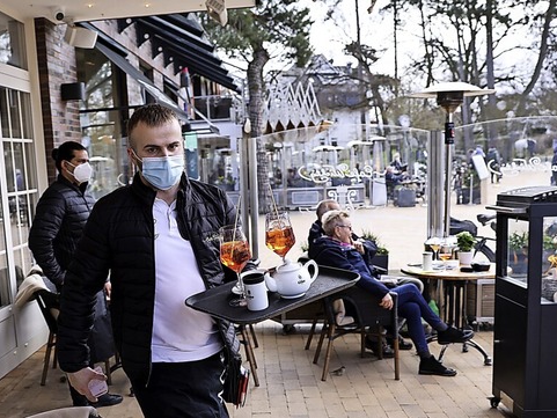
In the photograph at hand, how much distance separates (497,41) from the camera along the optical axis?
17010 millimetres

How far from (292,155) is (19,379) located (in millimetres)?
3157

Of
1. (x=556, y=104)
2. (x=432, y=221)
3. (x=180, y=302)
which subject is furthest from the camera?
(x=556, y=104)

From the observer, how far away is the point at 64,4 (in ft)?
12.8

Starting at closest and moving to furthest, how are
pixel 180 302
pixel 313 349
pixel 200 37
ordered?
pixel 180 302, pixel 313 349, pixel 200 37

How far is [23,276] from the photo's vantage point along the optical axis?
415 cm

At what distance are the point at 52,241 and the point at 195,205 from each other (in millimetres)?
1703

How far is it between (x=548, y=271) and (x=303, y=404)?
1.70 meters

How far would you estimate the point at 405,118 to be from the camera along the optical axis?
19.1 metres

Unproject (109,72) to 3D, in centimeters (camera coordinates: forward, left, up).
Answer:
(619, 221, 178)

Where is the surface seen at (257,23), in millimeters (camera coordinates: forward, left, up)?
(14634, 645, 5696)

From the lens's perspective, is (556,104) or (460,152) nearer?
(460,152)

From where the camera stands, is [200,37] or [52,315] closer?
[52,315]

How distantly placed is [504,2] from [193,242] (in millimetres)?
18002

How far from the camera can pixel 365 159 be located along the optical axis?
5.03 metres

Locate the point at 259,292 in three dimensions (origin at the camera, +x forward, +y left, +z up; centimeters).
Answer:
(136, 5, -24)

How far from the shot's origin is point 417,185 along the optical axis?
5.06 m

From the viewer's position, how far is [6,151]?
12.7ft

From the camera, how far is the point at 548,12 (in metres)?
16.0

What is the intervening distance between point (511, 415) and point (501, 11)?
658 inches

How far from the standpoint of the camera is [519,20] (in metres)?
16.3

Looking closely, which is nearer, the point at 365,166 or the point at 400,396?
the point at 400,396

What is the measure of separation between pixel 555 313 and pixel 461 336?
3.75 feet
